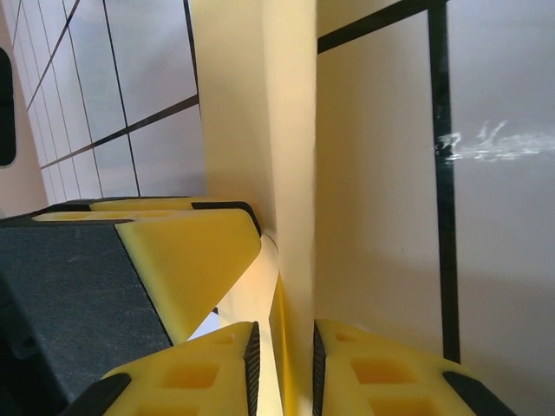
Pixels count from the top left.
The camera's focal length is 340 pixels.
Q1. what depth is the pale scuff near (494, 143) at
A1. 6.5 centimeters

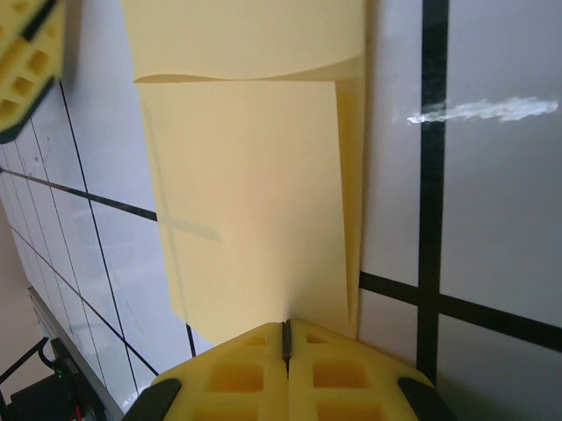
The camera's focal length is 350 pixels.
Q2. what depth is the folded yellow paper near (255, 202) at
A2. 8.9 centimeters

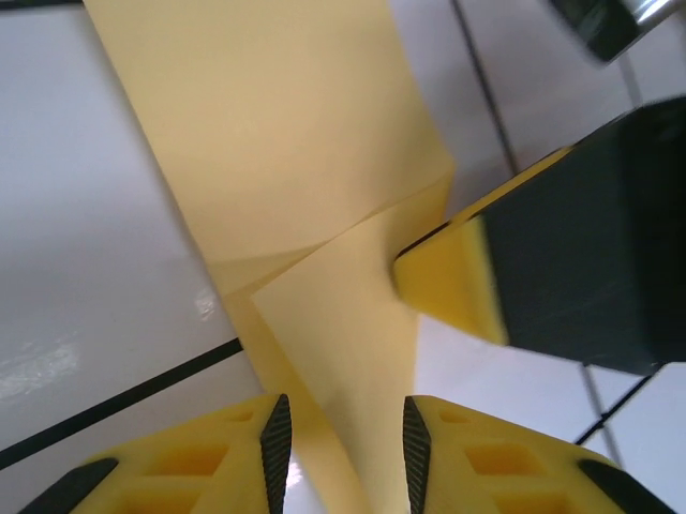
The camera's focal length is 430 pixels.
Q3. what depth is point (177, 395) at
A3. 11.1 centimeters

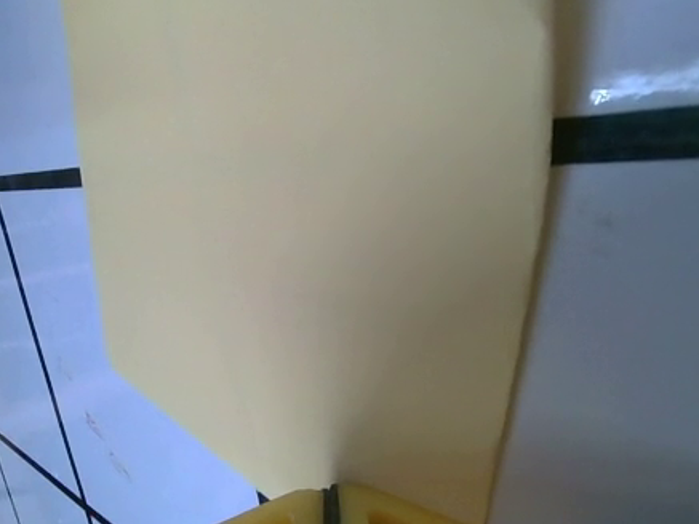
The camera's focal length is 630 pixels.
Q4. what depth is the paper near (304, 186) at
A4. 8.0 centimeters

